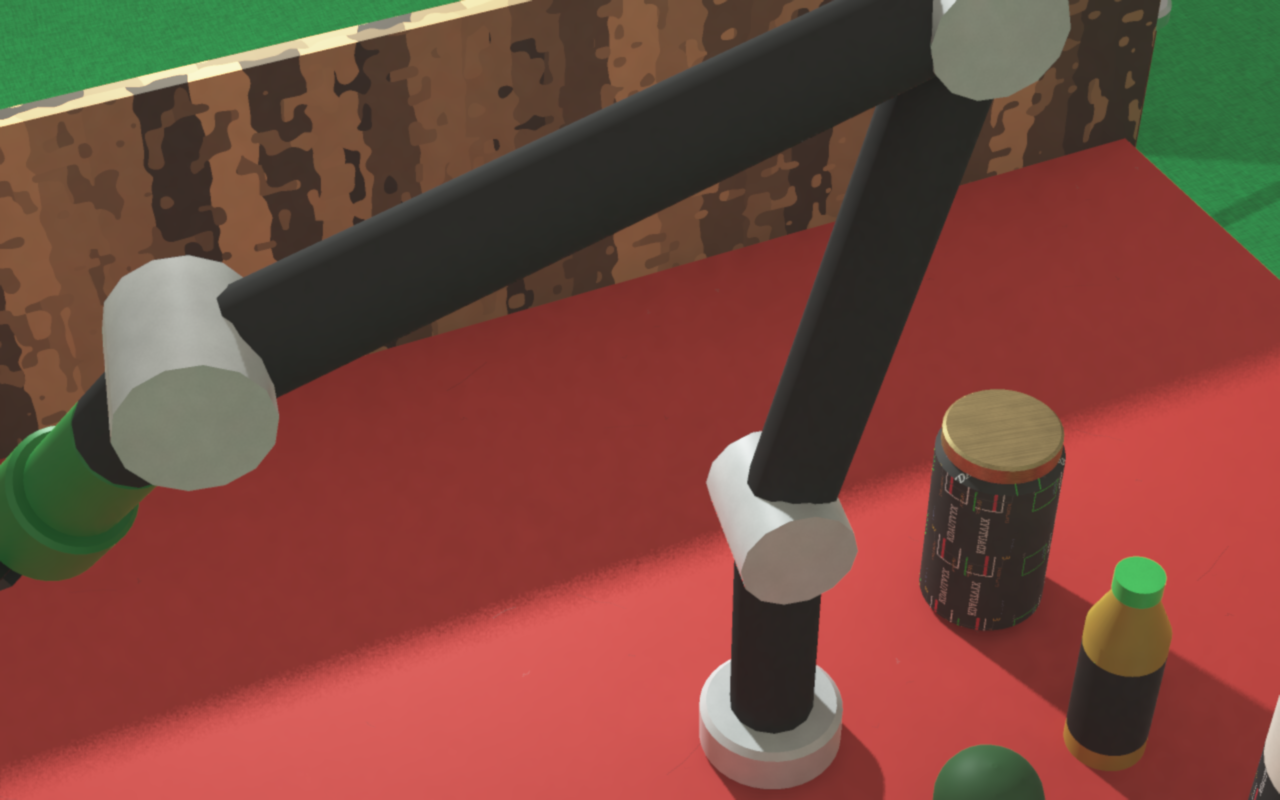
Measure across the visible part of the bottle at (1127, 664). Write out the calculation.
Real span ≈ 5.1 cm
Opposite edges: (1079, 653), (1163, 673)
Apparent span = √((1163 − 1079)² + (673 − 653)²) = 86 px
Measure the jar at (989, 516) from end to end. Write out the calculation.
Real span ≈ 16.4 cm
Opposite edges: (971, 628), (1010, 391)
Apparent span = √((1010 − 971)² + (628 − 391)²) = 240 px
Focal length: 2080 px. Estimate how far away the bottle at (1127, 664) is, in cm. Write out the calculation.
Depth = focal length × real span ÷ apparent span = 2080 × 5.1 ÷ 86 = 123.3 cm
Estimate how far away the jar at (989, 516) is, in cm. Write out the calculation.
Depth = focal length × real span ÷ apparent span = 2080 × 16.4 ÷ 240 = 142.1 cm
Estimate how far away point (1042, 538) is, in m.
1.340
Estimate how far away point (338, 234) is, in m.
0.897
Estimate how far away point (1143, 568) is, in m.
1.224
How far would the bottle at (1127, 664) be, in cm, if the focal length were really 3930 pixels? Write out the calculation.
Depth = focal length × real span ÷ apparent span = 3930 × 5.1 ÷ 86 = 233.1 cm
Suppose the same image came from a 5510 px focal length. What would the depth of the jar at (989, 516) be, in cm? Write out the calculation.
Depth = focal length × real span ÷ apparent span = 5510 × 16.4 ÷ 240 = 376.5 cm
